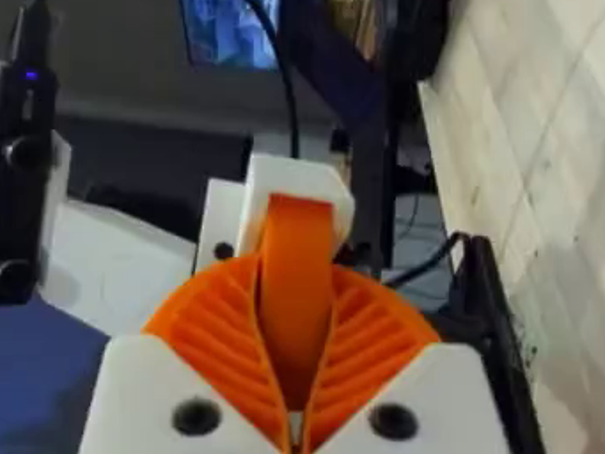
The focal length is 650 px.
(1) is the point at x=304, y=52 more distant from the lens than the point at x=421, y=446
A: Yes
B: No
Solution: A: Yes
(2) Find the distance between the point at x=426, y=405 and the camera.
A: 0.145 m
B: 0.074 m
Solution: A: 0.145 m
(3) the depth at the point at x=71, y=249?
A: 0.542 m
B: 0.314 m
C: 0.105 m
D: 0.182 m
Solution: B: 0.314 m
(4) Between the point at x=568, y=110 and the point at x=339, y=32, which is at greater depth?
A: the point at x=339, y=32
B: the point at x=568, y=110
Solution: A: the point at x=339, y=32
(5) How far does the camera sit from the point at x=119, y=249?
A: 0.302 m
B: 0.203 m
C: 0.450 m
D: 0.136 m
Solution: A: 0.302 m
